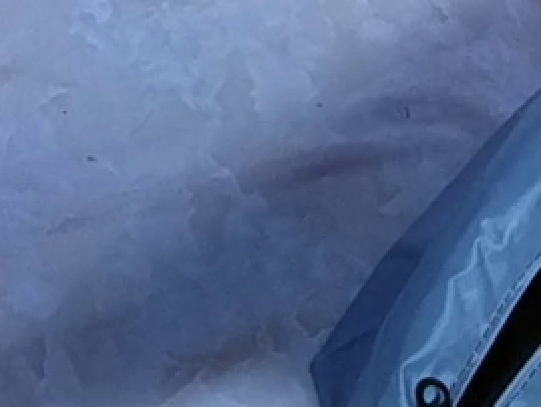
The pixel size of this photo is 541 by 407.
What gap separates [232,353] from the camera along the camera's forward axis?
9.51 inches

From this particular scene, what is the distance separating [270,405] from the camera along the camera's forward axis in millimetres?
239

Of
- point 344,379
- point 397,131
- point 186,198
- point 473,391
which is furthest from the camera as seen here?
point 397,131

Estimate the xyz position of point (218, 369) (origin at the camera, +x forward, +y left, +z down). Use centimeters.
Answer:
(23.9, 1.8, 5.7)

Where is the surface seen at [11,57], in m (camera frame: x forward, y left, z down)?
(0.254, 0.099, -0.055)

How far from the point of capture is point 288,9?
0.938ft

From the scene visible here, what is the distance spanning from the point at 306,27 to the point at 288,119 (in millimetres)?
43

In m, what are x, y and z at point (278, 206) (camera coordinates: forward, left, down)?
(0.261, -0.003, 0.001)

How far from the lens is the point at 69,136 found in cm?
25.1

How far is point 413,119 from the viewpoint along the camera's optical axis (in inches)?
11.16

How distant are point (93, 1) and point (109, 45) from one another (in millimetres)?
21

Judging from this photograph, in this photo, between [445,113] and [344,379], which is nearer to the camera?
[344,379]

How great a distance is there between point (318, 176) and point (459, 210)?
0.09m

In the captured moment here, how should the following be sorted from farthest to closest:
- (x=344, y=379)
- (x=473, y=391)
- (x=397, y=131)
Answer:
(x=397, y=131) → (x=344, y=379) → (x=473, y=391)

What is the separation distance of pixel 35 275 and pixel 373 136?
0.14 metres

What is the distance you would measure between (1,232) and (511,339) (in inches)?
6.66

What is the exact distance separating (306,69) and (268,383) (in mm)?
122

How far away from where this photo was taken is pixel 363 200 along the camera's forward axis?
0.881 feet

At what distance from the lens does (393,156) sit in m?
0.28

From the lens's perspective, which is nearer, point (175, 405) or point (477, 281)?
point (477, 281)

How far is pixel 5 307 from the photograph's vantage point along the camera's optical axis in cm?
22.9

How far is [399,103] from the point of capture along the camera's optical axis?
0.933 feet

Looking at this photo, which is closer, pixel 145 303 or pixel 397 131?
pixel 145 303
